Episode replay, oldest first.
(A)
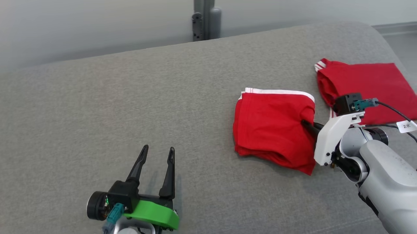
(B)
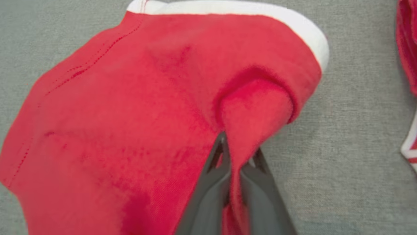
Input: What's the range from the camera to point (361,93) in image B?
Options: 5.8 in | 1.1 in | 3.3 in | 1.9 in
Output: 5.8 in
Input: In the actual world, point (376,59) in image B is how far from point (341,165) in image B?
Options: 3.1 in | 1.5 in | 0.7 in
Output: 3.1 in
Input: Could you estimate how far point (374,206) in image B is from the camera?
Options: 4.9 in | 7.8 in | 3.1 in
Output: 4.9 in
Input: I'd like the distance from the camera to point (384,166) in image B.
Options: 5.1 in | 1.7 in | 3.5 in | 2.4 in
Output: 5.1 in
